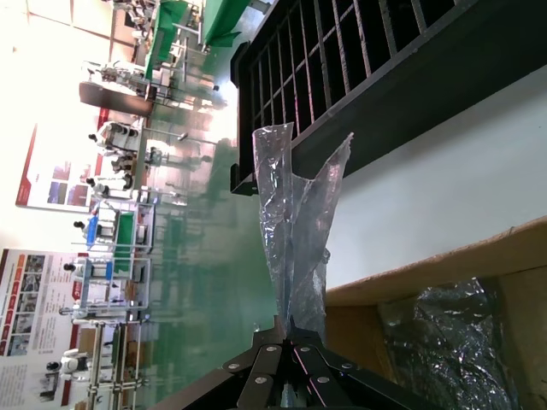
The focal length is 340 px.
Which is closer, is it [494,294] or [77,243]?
[494,294]

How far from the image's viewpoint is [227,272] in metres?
3.072

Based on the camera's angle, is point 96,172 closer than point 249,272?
No

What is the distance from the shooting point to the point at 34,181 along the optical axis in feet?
19.283

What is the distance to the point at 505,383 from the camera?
0.313m

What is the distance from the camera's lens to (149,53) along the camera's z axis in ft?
16.166

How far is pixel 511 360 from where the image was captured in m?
0.339

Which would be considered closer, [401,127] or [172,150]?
[401,127]

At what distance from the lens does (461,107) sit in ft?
1.365

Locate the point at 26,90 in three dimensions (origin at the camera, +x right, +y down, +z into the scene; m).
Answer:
(-4.335, -2.010, 5.881)

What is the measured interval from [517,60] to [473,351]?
304mm

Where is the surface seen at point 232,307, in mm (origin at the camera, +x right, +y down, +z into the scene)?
(-340, 901, 2908)

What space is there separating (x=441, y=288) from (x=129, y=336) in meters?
6.339

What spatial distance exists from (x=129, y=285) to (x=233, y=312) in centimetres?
368.2

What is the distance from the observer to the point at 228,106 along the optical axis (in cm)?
353.1

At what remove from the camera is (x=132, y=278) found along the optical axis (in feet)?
18.992

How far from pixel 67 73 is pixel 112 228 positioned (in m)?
2.970

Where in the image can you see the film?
[295, 231]
